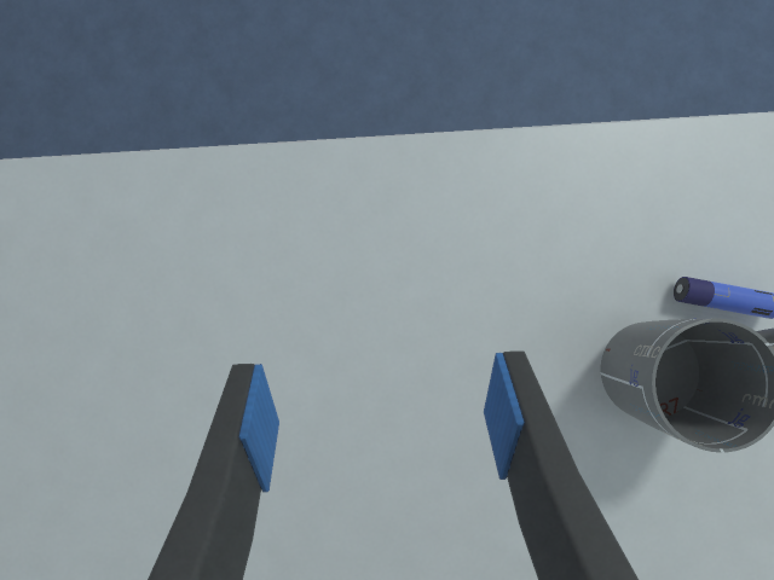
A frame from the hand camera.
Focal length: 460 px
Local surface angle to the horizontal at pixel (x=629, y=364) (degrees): 88
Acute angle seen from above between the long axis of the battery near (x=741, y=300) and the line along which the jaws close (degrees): 13
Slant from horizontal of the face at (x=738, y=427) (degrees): 89
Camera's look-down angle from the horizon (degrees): 87
